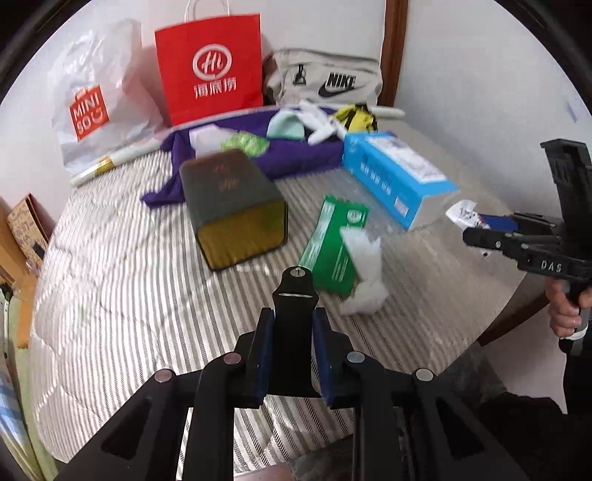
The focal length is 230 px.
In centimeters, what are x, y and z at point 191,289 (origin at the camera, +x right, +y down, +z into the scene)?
(-9.5, 3.1, 19.6)

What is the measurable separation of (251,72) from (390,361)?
58.1 cm

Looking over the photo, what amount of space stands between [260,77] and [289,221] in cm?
41.3

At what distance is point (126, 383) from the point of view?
0.135 m

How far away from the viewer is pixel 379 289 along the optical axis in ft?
0.602

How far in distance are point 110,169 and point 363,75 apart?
66.6 centimetres

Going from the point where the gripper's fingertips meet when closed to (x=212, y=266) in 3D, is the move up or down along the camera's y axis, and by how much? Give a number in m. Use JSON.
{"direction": "up", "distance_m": 0.026}

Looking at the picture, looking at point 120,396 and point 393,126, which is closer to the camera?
point 120,396

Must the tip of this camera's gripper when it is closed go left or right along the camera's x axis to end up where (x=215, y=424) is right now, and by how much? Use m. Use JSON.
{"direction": "left", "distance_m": 0.020}

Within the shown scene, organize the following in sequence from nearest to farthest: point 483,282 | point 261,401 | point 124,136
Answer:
point 261,401 → point 483,282 → point 124,136

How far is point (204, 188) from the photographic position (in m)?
0.187

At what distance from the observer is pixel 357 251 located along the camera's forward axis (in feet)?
0.702

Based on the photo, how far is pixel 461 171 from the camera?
0.391m

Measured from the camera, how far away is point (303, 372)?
10.7cm

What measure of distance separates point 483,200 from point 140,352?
579 millimetres

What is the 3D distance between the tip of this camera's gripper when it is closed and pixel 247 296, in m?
0.077

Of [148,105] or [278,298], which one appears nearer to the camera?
[278,298]

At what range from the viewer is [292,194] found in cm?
28.4

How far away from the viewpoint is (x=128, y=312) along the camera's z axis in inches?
6.93

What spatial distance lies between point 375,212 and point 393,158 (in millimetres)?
75

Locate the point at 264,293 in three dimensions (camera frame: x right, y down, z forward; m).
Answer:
(-0.025, 0.032, 0.198)

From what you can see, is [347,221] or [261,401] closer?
[261,401]

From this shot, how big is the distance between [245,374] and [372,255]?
175mm

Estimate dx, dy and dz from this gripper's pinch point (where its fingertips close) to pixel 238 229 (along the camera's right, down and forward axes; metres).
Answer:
(-0.044, -0.057, 0.051)

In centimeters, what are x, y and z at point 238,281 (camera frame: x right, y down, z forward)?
(-5.0, 2.2, 20.4)

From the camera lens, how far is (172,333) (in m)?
0.170

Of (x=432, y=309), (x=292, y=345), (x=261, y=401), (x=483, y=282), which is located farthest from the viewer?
(x=483, y=282)
